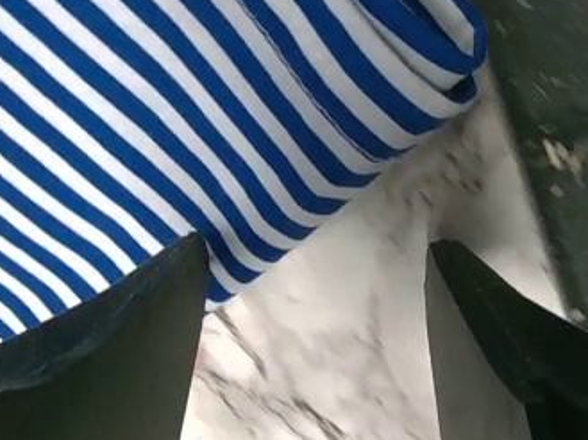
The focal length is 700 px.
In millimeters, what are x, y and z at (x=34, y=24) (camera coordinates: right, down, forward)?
(-51, -39, 140)

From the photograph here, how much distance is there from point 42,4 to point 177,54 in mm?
29

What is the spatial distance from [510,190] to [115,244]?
0.089m

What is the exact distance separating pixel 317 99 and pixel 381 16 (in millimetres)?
20

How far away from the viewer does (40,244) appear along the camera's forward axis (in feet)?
0.561

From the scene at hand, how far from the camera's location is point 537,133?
0.134m

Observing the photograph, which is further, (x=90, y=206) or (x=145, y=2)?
(x=90, y=206)

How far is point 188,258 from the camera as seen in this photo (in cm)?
13.6

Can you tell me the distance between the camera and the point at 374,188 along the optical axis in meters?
0.148

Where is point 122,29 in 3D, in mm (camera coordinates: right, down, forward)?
(-33, -37, 135)

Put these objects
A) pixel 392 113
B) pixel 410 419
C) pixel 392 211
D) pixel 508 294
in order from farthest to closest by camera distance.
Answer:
1. pixel 410 419
2. pixel 392 211
3. pixel 392 113
4. pixel 508 294

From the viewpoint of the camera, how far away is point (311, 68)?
12.8 cm

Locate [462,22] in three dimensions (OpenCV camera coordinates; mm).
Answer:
(29, -34, 118)

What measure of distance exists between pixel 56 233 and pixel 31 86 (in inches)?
1.43

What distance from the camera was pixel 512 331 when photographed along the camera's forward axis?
0.303 ft

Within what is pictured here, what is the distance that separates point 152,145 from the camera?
0.147 metres

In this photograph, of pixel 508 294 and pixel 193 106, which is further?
pixel 193 106

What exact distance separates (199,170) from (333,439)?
85 millimetres

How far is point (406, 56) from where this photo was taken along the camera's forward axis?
12.1 centimetres

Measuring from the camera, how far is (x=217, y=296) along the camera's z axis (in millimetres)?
165

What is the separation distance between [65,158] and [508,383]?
4.34 inches

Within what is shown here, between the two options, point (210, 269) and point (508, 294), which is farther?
point (210, 269)

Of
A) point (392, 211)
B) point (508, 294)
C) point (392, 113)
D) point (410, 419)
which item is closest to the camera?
point (508, 294)
